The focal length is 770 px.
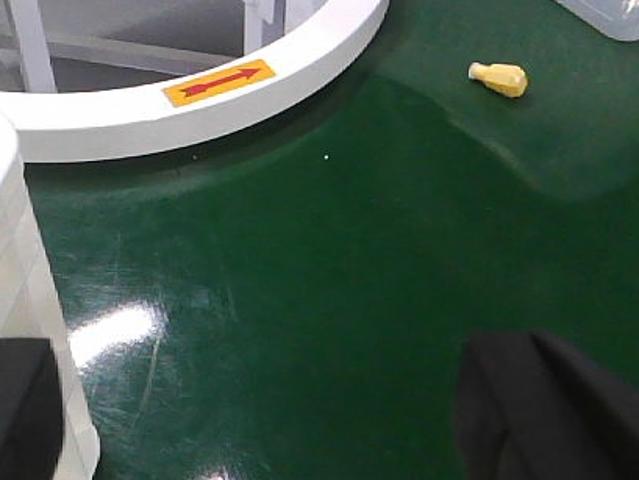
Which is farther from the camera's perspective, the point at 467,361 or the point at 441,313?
the point at 441,313

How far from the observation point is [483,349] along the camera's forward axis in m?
0.117

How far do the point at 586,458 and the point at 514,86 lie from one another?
544 mm

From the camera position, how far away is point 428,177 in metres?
0.559

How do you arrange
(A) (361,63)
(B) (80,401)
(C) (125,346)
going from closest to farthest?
1. (B) (80,401)
2. (C) (125,346)
3. (A) (361,63)

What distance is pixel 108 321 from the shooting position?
18.10 inches

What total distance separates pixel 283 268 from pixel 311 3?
403mm

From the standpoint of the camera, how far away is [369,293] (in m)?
0.489

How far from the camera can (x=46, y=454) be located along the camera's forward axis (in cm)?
11.2

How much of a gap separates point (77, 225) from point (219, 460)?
188mm

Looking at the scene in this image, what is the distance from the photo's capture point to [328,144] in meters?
0.572

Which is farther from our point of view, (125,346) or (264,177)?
(264,177)

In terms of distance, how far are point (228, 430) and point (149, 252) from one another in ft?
0.436

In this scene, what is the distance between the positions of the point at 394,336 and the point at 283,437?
9.2 centimetres

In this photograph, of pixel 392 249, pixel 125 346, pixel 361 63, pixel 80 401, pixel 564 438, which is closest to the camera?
pixel 564 438

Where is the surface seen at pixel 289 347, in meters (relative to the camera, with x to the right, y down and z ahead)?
(-0.017, 0.063, 0.459)

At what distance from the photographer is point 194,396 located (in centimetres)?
43.4

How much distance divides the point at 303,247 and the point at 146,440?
160 mm

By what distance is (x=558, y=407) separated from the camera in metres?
0.106

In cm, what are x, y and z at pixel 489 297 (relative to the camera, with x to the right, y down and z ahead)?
(10.5, 3.5, 49.4)

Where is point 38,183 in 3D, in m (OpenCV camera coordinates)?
(-0.195, -0.039, 0.524)

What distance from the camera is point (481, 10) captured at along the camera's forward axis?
0.704 metres

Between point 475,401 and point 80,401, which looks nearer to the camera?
point 475,401
